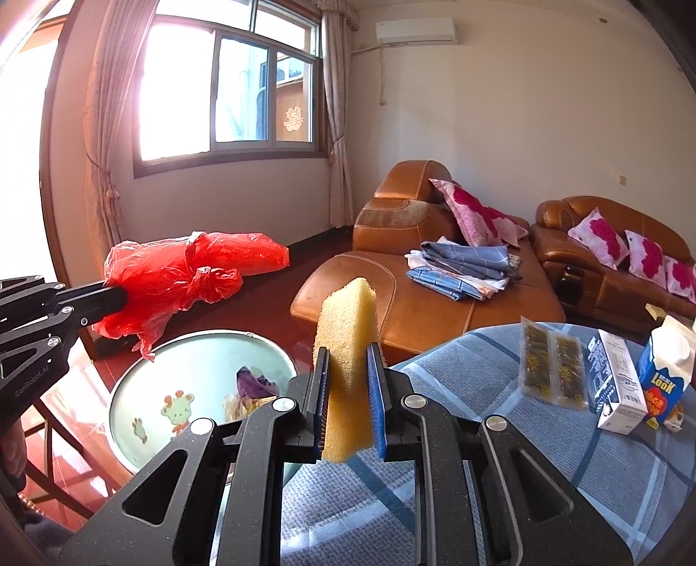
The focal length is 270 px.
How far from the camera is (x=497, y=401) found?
19.9cm

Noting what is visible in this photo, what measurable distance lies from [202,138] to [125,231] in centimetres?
75.8

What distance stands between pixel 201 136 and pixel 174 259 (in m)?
1.68

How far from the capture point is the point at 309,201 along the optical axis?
2.37 metres

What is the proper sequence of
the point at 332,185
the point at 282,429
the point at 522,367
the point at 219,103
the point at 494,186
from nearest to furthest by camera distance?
the point at 282,429 → the point at 522,367 → the point at 219,103 → the point at 494,186 → the point at 332,185

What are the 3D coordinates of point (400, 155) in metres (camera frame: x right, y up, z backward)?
(0.554, 1.288, -2.396)

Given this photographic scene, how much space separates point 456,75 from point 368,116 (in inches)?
40.27

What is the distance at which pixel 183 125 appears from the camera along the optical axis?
46.49 inches

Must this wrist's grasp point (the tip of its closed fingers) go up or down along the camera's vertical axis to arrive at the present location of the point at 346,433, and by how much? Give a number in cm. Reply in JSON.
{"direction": "down", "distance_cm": 2.7}

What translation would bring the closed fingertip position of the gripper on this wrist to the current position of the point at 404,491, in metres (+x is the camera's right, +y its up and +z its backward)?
(0.038, -0.098, -0.006)

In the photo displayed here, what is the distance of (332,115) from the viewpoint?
2187 mm

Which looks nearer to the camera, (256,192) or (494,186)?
(256,192)

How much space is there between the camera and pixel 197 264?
0.16 metres

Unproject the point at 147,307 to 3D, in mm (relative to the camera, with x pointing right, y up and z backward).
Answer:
(-123, -13, -135)

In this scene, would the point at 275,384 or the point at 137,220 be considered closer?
the point at 275,384

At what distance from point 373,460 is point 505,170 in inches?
102.05

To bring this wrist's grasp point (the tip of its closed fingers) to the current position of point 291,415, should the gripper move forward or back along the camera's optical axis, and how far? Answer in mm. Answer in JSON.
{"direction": "back", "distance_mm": 55}

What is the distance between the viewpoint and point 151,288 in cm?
13.7

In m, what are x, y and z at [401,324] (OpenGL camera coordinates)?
(0.175, -0.120, -0.810)

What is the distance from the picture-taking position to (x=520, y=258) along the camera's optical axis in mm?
1216

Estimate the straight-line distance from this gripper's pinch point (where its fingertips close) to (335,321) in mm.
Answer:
20

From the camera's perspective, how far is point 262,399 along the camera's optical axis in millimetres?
275

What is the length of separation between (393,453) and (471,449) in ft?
0.08

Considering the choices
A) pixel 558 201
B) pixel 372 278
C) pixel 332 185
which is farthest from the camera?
pixel 332 185

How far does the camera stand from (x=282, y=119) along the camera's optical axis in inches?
81.82

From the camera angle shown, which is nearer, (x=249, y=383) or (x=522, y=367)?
(x=522, y=367)

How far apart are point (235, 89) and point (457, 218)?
5.796ft
